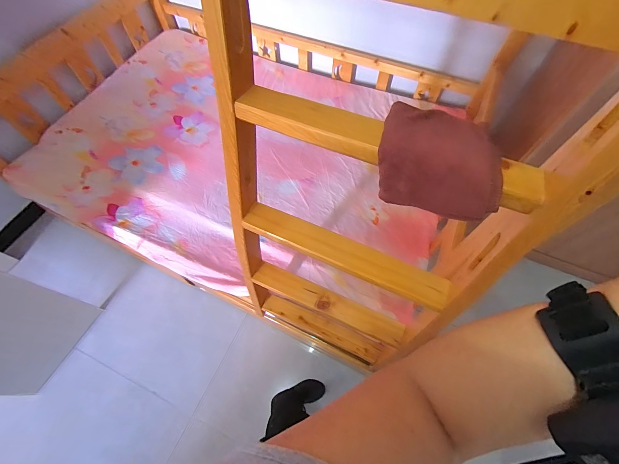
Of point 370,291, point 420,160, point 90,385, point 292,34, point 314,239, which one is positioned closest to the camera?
point 420,160

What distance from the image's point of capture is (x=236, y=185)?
555mm

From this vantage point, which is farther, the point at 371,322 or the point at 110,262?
the point at 110,262

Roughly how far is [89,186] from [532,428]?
5.744 ft

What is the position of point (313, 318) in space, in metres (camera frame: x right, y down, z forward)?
(0.015, 0.303, 1.017)

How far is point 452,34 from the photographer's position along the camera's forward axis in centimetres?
145.0

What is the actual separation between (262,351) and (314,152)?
1.017m

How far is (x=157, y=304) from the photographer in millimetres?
1500

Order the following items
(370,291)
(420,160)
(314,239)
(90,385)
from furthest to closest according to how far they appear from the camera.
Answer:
(90,385) → (370,291) → (314,239) → (420,160)

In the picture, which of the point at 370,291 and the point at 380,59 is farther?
the point at 380,59

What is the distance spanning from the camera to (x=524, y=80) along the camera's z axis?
1255mm

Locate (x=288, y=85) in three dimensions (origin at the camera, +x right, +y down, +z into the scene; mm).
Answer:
(-125, -873, 1743)

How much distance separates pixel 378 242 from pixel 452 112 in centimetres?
94.2

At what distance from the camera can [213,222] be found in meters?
1.237

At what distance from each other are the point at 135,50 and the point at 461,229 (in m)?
2.039

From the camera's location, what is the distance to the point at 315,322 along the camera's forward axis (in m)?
1.002

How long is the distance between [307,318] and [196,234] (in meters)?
0.604

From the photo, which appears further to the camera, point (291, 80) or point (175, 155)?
point (291, 80)

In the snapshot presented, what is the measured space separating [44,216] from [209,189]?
106.8 centimetres

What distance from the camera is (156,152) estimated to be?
1450 mm

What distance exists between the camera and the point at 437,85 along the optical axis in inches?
59.21

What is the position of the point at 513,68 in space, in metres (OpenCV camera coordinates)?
(0.860, -0.690, 1.227)

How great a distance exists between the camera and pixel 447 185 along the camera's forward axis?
14.21 inches
